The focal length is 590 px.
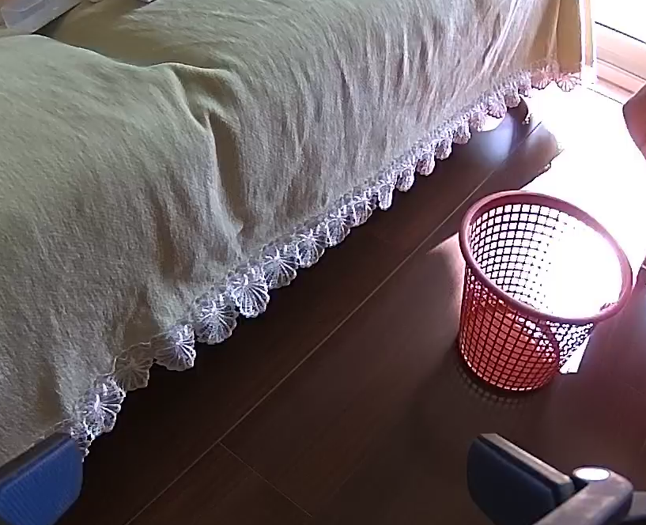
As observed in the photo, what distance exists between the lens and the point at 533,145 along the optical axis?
1165mm

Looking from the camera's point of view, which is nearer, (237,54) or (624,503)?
(624,503)

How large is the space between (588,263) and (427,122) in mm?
296

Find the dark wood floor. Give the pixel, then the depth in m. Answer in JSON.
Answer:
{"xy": [291, 426], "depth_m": 0.701}

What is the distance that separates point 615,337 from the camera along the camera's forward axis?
0.87m

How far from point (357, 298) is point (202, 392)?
10.24 inches

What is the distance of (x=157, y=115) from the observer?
439 millimetres

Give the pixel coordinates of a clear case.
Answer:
[38,9]

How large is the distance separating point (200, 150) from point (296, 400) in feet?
1.22

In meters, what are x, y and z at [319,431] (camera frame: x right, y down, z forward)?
(-0.004, 0.204, 0.698)

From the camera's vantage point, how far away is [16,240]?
354mm

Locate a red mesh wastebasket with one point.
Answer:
(540, 300)

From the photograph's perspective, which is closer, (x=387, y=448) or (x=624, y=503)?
(x=624, y=503)

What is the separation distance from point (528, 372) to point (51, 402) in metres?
0.59

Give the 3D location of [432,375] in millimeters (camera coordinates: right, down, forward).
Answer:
(147, 148, 769)

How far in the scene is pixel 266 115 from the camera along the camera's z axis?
1.714ft

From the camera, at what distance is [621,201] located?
1091 millimetres

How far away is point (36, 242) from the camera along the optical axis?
0.37 m

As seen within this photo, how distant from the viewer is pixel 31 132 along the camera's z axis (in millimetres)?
389

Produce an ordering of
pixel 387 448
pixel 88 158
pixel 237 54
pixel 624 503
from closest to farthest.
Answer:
1. pixel 624 503
2. pixel 88 158
3. pixel 237 54
4. pixel 387 448
